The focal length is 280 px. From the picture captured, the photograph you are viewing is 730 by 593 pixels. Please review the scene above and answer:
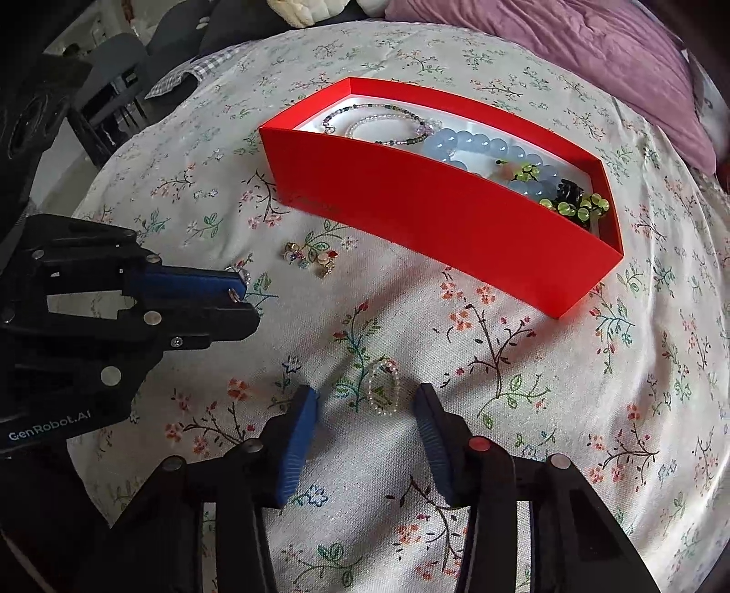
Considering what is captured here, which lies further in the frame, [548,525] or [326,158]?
[326,158]

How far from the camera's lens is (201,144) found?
0.706 ft

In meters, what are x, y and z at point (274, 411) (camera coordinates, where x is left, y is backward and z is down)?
(0.040, -0.113, 0.039)

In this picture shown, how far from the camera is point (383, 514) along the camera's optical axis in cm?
9.2

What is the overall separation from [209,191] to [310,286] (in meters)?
0.131

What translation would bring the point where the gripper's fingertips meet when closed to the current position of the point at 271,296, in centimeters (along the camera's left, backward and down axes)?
(5.1, -1.4, -5.0)

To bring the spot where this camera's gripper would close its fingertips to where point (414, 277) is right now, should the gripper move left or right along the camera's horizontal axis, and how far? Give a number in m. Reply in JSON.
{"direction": "right", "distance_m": 0.023}

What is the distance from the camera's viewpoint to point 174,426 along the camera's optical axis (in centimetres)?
11.0

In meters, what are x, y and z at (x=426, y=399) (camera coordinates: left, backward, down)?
(-0.023, -0.101, 0.029)

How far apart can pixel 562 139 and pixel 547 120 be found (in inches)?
5.77

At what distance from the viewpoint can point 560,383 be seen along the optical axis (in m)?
0.110

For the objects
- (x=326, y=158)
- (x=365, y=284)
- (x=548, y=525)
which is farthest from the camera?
(x=365, y=284)

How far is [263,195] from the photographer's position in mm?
170

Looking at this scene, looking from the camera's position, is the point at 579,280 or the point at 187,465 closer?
the point at 187,465

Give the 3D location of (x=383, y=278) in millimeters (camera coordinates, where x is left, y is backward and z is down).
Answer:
(-9, -140, -22)

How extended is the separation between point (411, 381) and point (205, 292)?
10.2 cm

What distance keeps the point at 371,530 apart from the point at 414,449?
0.039 m

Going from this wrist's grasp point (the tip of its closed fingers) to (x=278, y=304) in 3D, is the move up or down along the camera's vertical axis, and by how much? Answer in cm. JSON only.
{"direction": "up", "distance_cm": 4.5}

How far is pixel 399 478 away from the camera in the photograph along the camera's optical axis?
0.099 m

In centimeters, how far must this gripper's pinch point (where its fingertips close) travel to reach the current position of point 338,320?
3.9

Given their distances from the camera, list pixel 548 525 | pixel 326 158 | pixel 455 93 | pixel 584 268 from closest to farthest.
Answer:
1. pixel 548 525
2. pixel 584 268
3. pixel 326 158
4. pixel 455 93

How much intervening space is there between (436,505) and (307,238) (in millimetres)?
151

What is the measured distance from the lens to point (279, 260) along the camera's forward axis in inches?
5.99

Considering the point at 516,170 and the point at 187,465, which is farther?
the point at 516,170

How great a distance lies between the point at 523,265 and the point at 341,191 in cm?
9.5

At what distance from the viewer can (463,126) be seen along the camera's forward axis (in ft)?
0.449

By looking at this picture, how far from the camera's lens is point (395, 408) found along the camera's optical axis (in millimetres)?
113
